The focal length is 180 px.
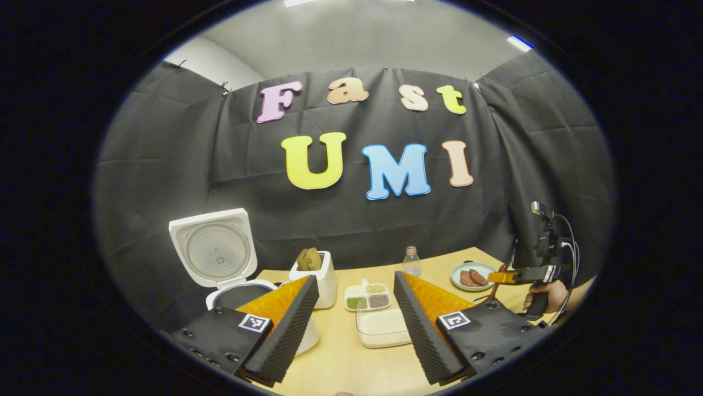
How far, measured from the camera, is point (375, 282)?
696 mm

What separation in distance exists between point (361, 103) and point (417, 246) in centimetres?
101.1

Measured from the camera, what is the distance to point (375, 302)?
21.33 inches

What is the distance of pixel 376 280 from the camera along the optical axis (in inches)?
28.08

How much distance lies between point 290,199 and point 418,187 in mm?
694

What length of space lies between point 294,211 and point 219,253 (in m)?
0.524

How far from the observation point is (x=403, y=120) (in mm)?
895

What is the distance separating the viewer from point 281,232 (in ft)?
2.947

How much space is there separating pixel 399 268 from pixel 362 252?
0.238m

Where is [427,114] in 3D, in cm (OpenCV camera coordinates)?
(45.1, -59.5, 87.3)

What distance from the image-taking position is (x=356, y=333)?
391 millimetres

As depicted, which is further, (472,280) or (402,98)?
(402,98)

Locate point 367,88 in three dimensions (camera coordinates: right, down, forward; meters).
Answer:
(0.090, -0.785, 0.877)

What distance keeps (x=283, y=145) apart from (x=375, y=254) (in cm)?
86.6

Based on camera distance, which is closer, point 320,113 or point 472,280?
point 472,280

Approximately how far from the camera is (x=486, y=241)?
79.3cm

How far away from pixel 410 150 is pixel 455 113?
439 mm

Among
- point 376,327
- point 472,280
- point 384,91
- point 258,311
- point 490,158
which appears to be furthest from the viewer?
point 384,91

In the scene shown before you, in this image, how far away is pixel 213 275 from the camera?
14.51 inches

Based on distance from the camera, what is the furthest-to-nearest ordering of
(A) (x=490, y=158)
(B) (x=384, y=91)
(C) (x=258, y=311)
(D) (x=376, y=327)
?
(B) (x=384, y=91), (A) (x=490, y=158), (D) (x=376, y=327), (C) (x=258, y=311)

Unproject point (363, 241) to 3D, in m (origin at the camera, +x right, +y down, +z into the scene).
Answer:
(0.056, 0.255, 0.934)

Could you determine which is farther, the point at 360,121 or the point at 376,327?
the point at 360,121

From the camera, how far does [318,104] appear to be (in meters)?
0.882
